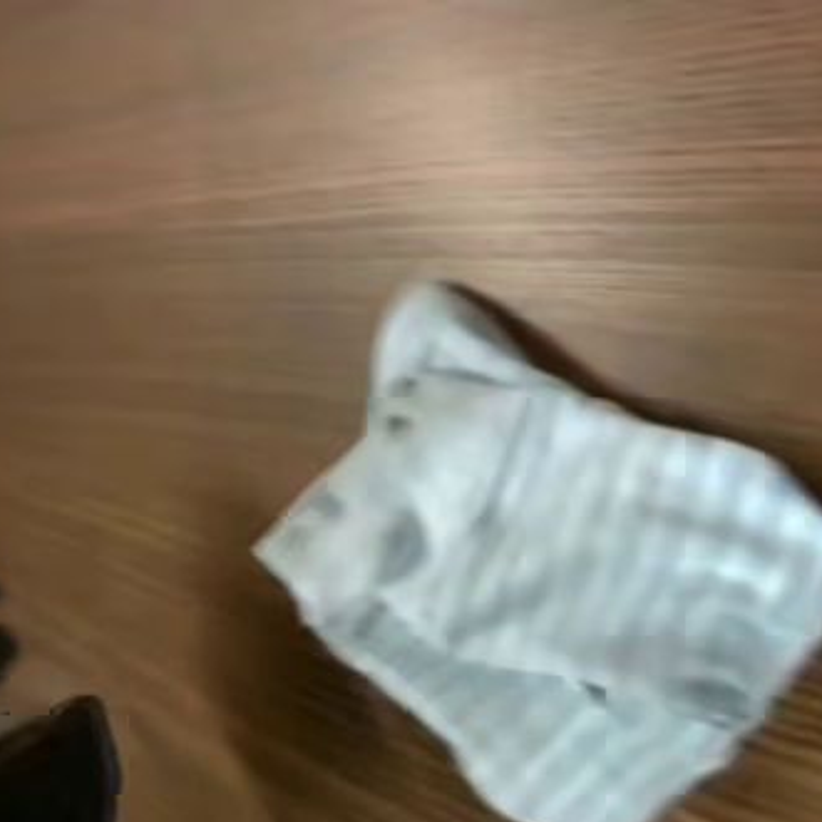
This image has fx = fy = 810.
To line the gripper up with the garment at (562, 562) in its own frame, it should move 1 cm right and 4 cm down.
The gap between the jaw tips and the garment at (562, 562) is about 12 cm.
